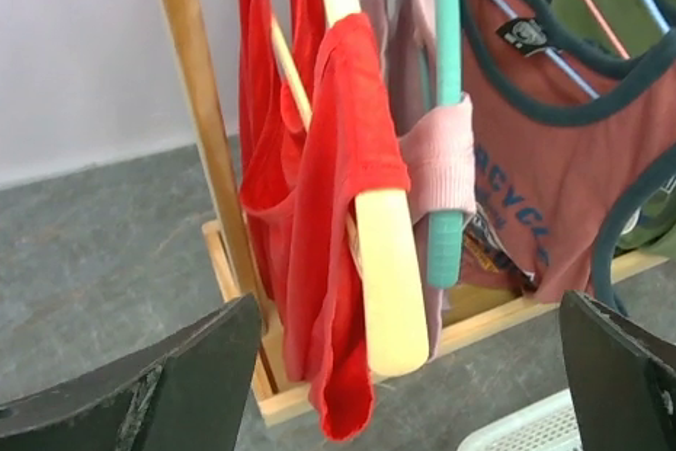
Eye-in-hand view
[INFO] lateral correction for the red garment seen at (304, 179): Left
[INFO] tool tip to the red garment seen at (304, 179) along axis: 0.12 metres
